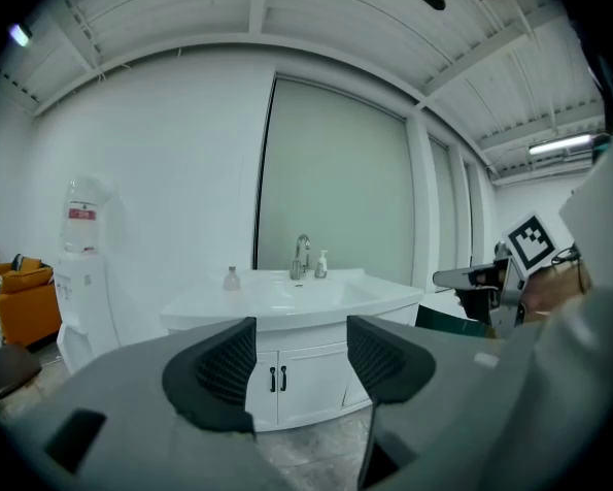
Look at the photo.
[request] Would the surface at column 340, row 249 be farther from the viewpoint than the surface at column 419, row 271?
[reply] nope
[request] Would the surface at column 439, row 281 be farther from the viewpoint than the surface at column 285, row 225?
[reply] nope
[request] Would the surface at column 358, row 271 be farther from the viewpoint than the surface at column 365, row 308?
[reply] yep
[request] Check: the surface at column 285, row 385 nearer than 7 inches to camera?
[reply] nope
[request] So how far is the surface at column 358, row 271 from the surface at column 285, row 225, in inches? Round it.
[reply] approx. 24 inches
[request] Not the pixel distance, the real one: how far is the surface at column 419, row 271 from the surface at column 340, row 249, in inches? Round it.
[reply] approx. 37 inches
